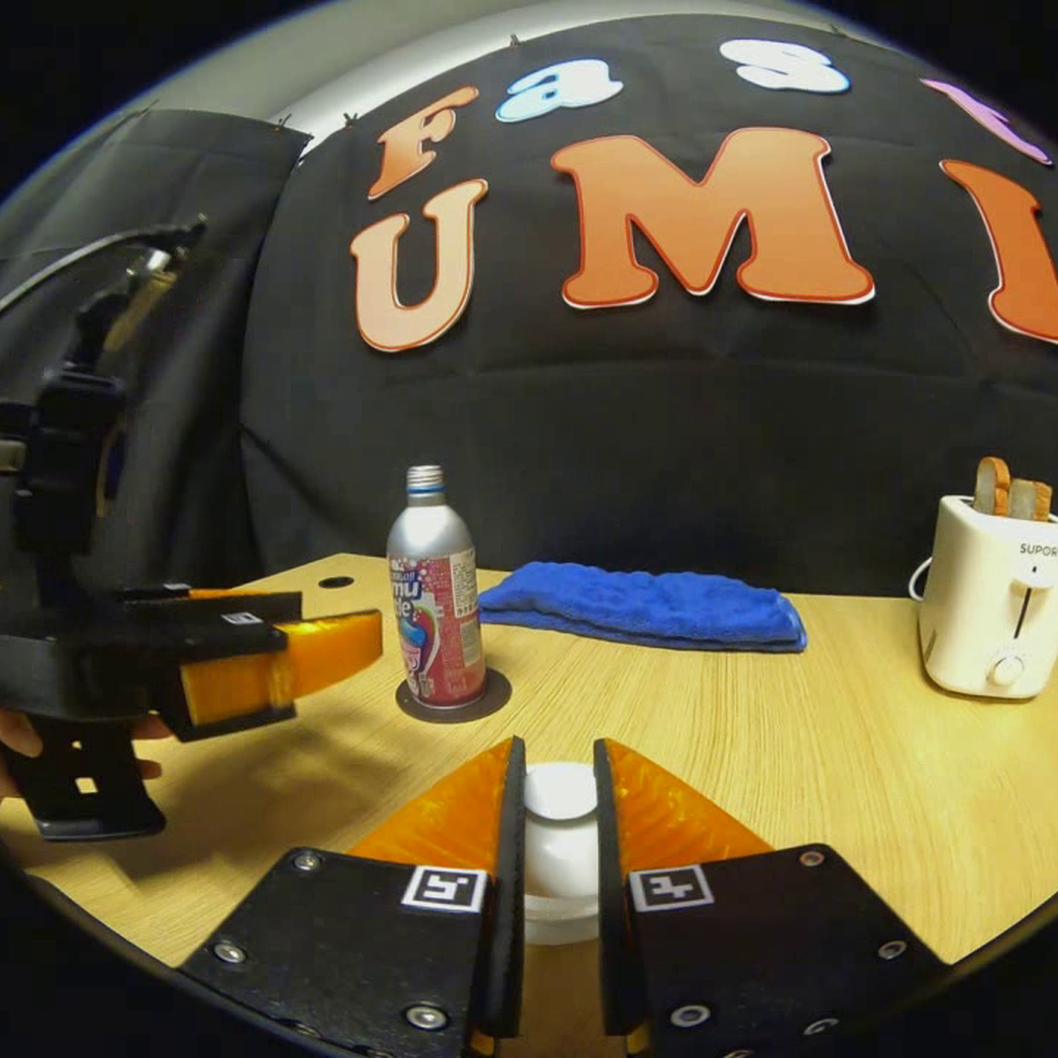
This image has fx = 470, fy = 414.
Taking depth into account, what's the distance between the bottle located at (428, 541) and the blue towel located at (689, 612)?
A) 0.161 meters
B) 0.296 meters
B

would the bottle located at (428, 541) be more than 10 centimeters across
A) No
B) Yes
A

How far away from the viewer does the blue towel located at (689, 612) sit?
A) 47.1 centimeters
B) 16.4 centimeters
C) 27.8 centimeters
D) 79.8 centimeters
A

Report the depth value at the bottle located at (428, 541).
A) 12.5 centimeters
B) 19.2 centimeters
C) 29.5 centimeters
C

